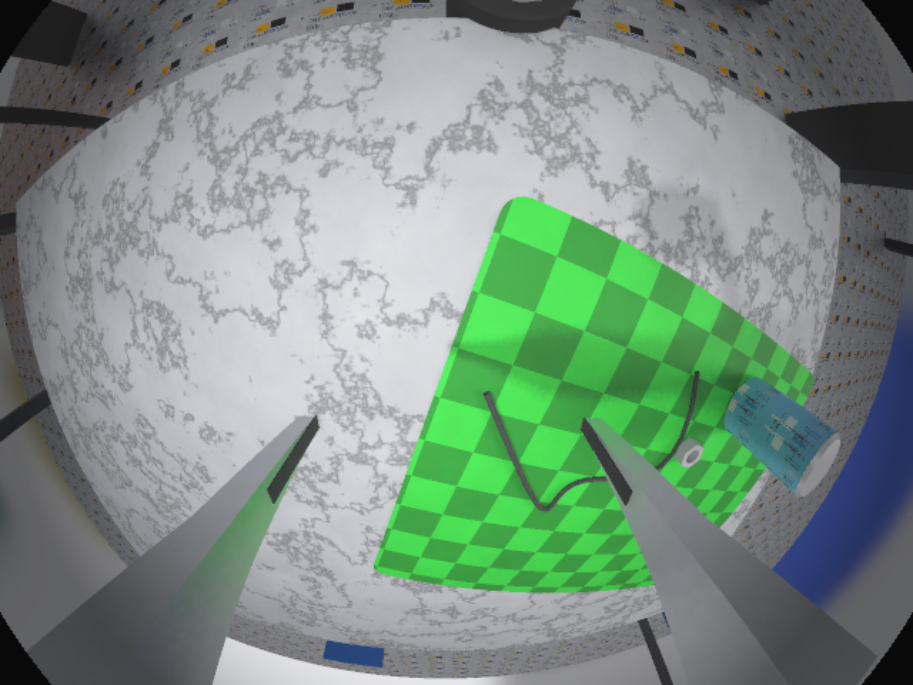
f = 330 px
left or right of the gripper, the can? -> right
Is it a move to the right to line the TCP up with the nut? -> yes
Along the approach vector, what's the offset from the TCP to the nut? -> ~103 mm
Where do I need to move, side to side and up and down, to be pointing at the spot at pixel column 437, row 316? -> left by 9 mm, then up by 14 mm
in my own camera frame should I move up or down so I'm pointing straight at the can -> down
Which of the spot at pixel column 353, row 361 and the spot at pixel column 189, row 308 has the smaller distance to the fingertips? -> the spot at pixel column 353, row 361
Ignoring left-right and up-down, how far ahead of the fingers along the approach axis is the can? -> ~34 mm
